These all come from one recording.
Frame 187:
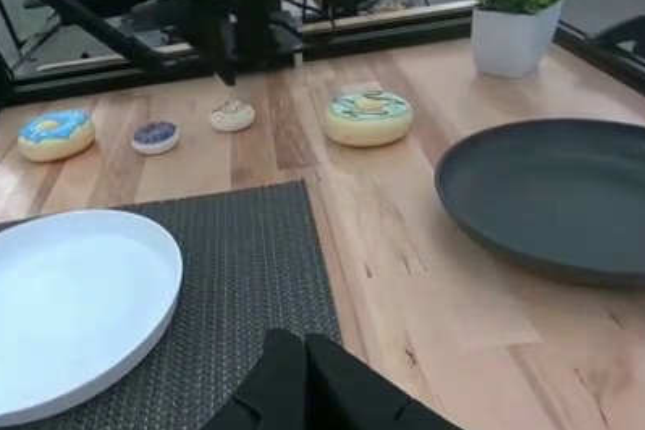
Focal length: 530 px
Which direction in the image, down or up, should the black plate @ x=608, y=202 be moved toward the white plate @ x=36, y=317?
Down.
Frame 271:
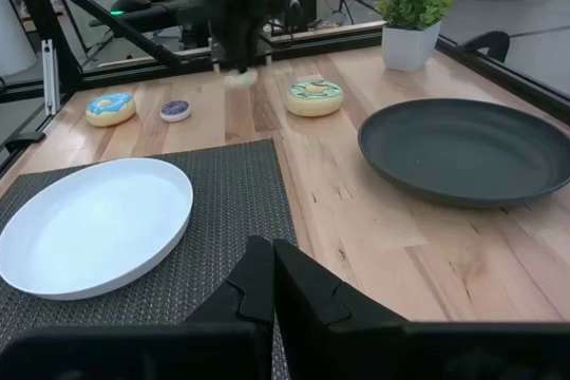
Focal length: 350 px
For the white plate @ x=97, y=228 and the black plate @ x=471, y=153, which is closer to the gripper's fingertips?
The white plate.
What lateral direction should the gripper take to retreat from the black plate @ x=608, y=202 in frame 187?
Left.
